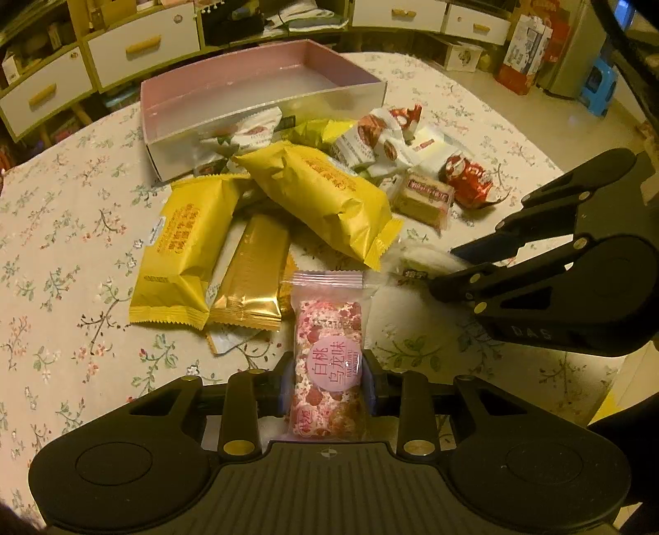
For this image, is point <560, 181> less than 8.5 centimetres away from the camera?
no
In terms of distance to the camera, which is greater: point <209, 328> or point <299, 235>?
point <299, 235>
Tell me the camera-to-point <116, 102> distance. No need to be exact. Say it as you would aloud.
seventy-five centimetres
